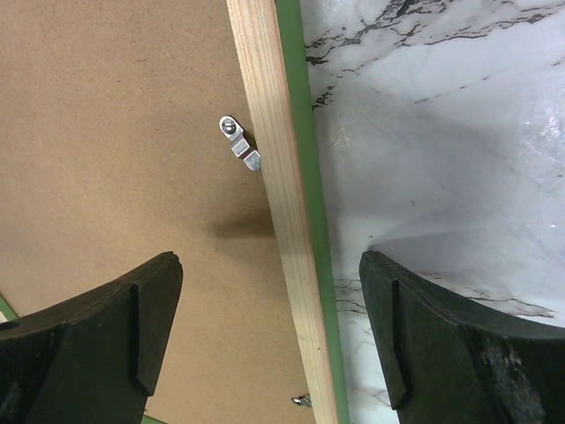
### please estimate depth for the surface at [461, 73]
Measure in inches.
Around 4.0 in

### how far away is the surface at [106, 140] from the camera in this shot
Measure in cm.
Around 16.4 cm

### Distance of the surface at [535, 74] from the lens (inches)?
Around 3.8 in

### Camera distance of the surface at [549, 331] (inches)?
Around 2.5 in

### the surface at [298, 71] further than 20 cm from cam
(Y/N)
N

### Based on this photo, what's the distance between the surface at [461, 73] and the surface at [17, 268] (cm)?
Around 32.7 cm

